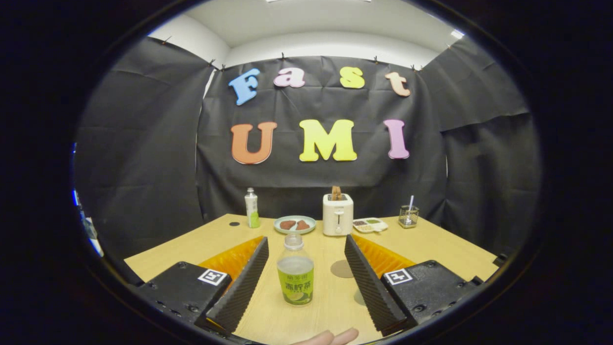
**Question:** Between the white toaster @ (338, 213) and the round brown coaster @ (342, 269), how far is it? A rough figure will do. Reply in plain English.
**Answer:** The actual distance between the round brown coaster @ (342, 269) and the white toaster @ (338, 213) is close to 0.26m.

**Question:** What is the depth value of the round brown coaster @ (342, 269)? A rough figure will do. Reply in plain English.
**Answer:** The round brown coaster @ (342, 269) sits 0.33m from the camera.

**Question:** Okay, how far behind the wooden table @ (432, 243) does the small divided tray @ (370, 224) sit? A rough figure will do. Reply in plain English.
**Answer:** The range offset of the small divided tray @ (370, 224) beyond the wooden table @ (432, 243) is 0.25m.

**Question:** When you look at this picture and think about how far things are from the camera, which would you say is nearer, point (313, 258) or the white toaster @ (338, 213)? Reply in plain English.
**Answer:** In this photo, of point (313, 258) and the white toaster @ (338, 213), the one closer to the camera is point (313, 258).

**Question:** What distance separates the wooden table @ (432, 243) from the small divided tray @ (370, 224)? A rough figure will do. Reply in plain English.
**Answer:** Measured in 3D, the distance from the wooden table @ (432, 243) to the small divided tray @ (370, 224) is 0.31m.

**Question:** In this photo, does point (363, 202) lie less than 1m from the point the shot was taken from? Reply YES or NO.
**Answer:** YES

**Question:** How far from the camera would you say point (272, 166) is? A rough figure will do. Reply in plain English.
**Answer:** From where the picture was taken, point (272, 166) is about 0.85m away.

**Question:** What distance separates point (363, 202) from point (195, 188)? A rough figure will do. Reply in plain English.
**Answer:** The distance from point (363, 202) to point (195, 188) is 0.99m.

